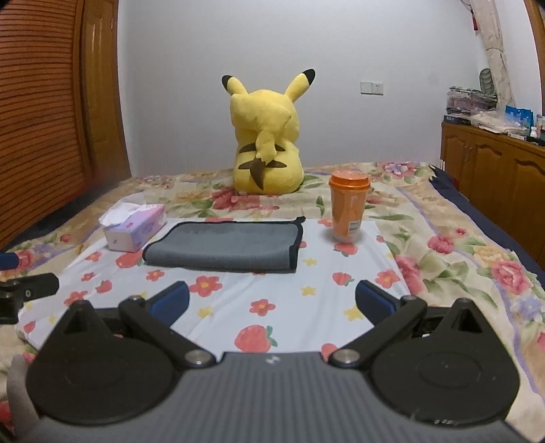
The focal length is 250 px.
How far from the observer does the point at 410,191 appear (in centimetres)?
80.9

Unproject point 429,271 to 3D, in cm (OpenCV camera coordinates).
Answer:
(29.3, 9.1, 40.7)

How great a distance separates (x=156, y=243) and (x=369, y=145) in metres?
1.646

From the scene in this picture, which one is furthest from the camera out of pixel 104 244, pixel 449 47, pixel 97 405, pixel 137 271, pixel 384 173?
pixel 449 47

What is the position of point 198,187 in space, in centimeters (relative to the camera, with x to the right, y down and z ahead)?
(-30.6, -14.4, 98.4)

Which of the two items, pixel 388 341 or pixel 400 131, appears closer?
pixel 388 341

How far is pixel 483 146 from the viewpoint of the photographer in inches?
41.14

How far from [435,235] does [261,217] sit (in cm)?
45.9

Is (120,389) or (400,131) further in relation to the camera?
(400,131)

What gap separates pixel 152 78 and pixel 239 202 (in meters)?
1.588

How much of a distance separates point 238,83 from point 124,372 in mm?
984

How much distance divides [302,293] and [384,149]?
1657mm

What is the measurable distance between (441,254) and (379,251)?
15.7 centimetres

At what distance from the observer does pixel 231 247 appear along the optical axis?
1.574 ft

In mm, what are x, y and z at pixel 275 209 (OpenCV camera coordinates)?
(5, -40, 723)

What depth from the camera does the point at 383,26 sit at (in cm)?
126.8

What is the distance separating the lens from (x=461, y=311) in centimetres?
7.0

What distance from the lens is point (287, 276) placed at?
411mm

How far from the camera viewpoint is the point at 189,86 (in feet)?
5.274

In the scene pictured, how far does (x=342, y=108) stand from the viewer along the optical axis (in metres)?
1.595

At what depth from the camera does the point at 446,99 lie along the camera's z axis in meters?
1.416

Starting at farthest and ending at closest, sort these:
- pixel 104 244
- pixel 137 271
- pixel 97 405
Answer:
pixel 104 244 → pixel 137 271 → pixel 97 405

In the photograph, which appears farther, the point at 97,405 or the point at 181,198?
the point at 181,198
